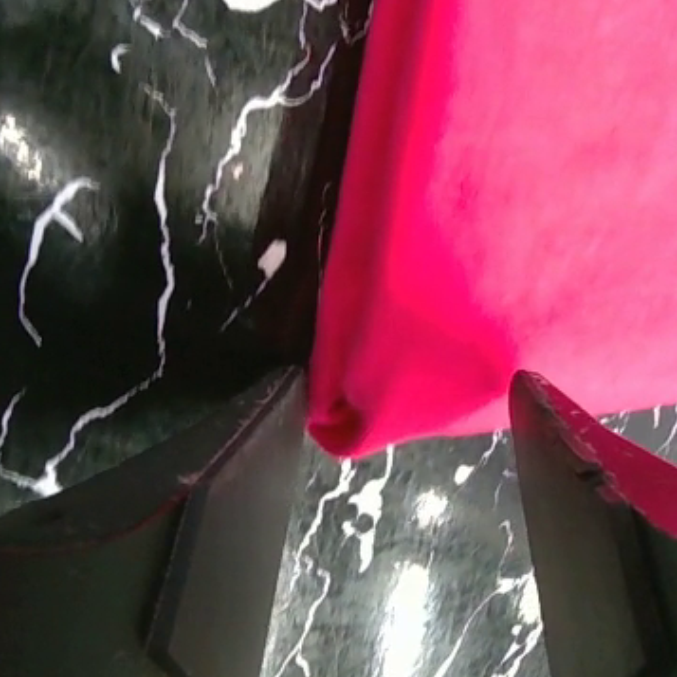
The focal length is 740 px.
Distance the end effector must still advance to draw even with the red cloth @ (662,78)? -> 6.8 centimetres
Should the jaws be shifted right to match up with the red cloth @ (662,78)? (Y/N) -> Y
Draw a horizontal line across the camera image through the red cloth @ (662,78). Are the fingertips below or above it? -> below
